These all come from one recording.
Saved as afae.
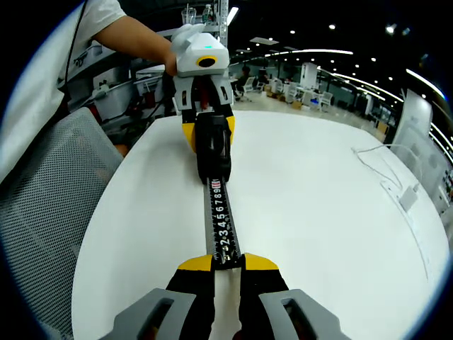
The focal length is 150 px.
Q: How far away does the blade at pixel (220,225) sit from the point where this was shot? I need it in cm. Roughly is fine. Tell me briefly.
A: Roughly 15 cm.
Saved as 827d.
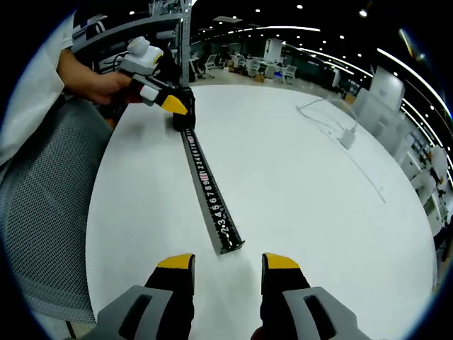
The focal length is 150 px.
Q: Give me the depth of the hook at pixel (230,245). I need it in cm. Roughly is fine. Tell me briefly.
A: Around 14 cm.
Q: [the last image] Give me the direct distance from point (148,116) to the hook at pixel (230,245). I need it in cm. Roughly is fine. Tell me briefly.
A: Close to 39 cm.
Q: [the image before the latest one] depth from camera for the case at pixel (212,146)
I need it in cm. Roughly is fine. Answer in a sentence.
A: I'd estimate 19 cm.
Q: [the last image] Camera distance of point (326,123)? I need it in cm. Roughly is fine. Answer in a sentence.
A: I'd say 39 cm.
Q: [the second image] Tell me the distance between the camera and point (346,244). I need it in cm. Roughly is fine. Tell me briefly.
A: 15 cm or so.
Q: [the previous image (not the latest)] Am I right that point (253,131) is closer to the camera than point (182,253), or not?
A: No.
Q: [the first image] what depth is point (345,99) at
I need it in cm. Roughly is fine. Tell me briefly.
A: Around 345 cm.
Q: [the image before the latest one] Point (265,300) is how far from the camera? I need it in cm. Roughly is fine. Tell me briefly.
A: Somewhere near 5 cm.
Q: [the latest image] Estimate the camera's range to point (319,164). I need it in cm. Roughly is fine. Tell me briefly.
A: Estimated at 25 cm.
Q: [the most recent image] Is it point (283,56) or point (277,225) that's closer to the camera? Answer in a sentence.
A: Pretty sure it's point (277,225).
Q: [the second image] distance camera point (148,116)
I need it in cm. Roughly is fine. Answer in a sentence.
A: It's about 35 cm away.
